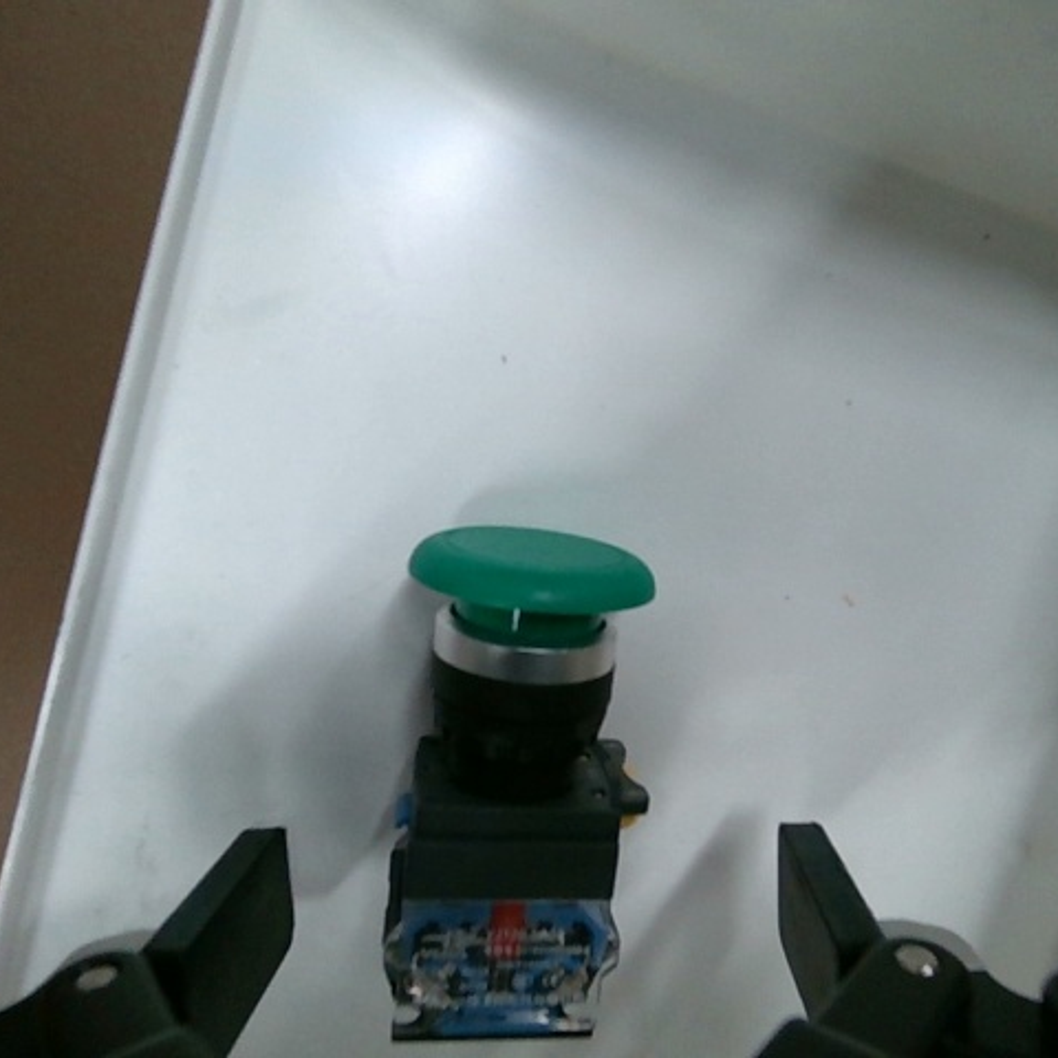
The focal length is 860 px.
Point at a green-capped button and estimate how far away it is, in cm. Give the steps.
Location: (527, 585)
Endpoints: (428, 586), (653, 586)
Apparent size = 653 - 428 = 225 px
Real size: about 3.5 cm
Depth = focal length * real size / apparent size = 860 * 3.5 / 225 = 13.4 cm
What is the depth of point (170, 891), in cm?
15.4
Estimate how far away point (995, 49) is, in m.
0.133
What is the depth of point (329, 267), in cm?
14.4
